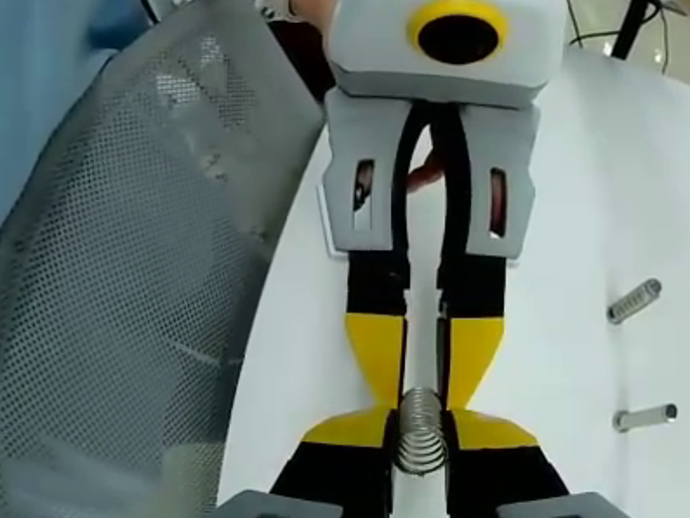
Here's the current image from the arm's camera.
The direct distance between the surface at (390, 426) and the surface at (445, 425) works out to 17 millimeters.
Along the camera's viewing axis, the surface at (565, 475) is 178 millimeters out.
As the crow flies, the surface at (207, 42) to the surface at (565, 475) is 407 millimeters.
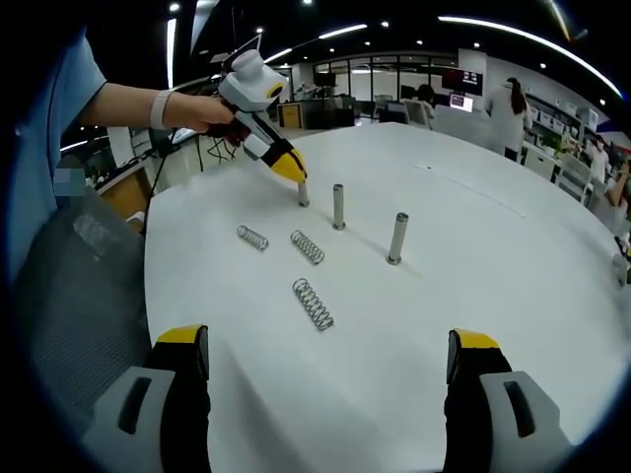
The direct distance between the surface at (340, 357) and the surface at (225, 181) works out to 445 millimeters.
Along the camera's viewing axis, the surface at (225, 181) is 438 millimeters out.
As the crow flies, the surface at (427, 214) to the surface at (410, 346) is 207 millimeters.
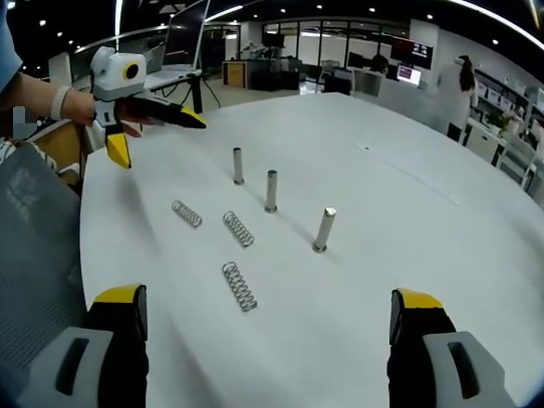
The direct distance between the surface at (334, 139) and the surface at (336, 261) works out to 351 millimeters.
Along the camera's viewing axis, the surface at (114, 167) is 369 millimeters out.
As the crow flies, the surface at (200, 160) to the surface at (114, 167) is 207 millimeters.
